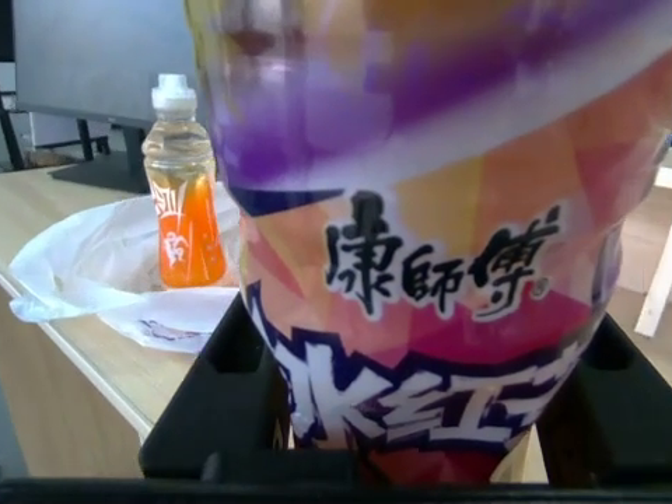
> Is distance camera to the point at (402, 461) smaller than 6 centimetres? Reply YES or NO.
NO
> Estimate the true distance between the point at (97, 298) and the point at (402, 461). Use centimeters. Roughly is fine. Write numbers in words.
Forty centimetres
> Give me the depth of the point at (520, 424). Use centimeters. Roughly is fine. Write numbers in words.
Seven centimetres
> Estimate the camera's range to the point at (76, 200). Use centimeters. Roughly is fine. Write numbers in words.
Seventy-nine centimetres
> I want to know how far the point at (305, 366) is from the point at (182, 361). Use centimeters. Roughly is fine. Write numbers in words.
Thirty-seven centimetres
> Would the point at (583, 109) be farther from the viewpoint than the point at (305, 366)? Reply YES or NO.
NO
